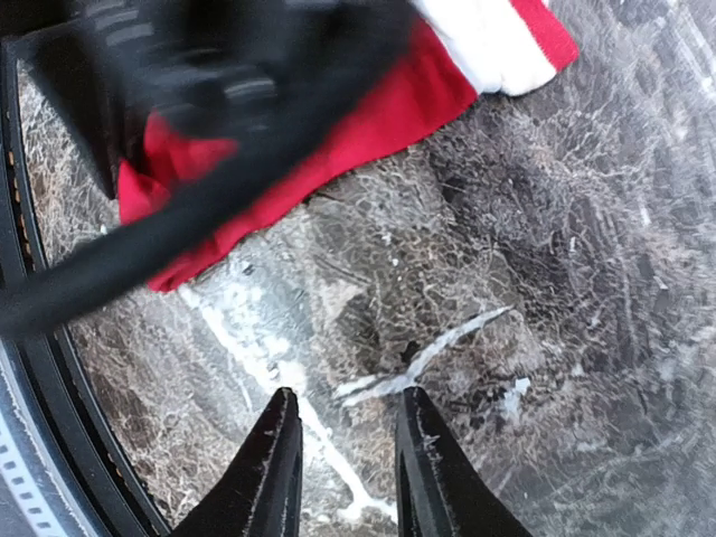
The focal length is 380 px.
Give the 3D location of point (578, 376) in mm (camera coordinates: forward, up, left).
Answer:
(131, -43, -93)

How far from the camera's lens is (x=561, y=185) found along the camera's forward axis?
0.130 meters

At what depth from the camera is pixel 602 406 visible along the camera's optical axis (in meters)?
0.130

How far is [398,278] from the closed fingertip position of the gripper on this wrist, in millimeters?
64

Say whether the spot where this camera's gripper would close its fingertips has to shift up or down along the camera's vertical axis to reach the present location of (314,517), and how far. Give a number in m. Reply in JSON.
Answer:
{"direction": "down", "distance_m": 0.076}

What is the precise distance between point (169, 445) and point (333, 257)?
11.1 cm

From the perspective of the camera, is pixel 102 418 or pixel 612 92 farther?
pixel 102 418

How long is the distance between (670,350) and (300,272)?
166 mm

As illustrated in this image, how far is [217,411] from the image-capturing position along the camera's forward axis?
143 mm

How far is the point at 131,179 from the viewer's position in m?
0.121

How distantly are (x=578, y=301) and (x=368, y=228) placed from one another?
0.087m

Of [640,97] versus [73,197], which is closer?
[640,97]

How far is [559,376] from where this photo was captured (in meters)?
0.132

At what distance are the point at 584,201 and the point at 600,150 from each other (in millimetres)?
24

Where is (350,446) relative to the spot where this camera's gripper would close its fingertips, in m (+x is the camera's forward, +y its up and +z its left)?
(0.058, -0.039, 0.000)

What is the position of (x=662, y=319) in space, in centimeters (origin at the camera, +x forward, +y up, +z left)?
(12.7, -2.2, -13.8)

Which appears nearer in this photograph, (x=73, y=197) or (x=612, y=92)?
(x=612, y=92)

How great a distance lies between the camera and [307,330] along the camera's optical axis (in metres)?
0.139

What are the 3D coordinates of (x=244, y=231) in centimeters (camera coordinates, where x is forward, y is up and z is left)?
(13.8, 1.4, 3.8)

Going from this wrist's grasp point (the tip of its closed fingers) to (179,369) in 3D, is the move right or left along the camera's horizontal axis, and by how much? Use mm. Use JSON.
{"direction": "left", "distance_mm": 70}

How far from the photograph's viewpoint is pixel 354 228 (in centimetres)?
13.7

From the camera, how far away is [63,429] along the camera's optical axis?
0.493 ft

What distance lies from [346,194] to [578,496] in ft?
0.549

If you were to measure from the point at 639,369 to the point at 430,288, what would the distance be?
10.3 centimetres

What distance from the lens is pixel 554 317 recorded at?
0.432 ft
